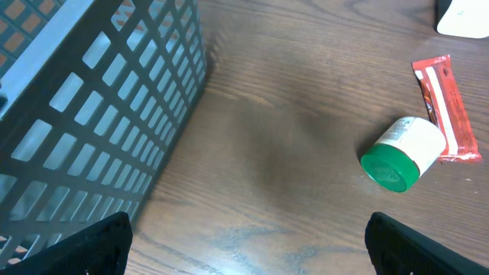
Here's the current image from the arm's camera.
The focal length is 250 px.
> Would lining up on the green cap mean heading right?
yes
> How far forward along the gripper's pointing direction does the green cap sit relative to the gripper's fingertips? Measure in m.
0.186 metres
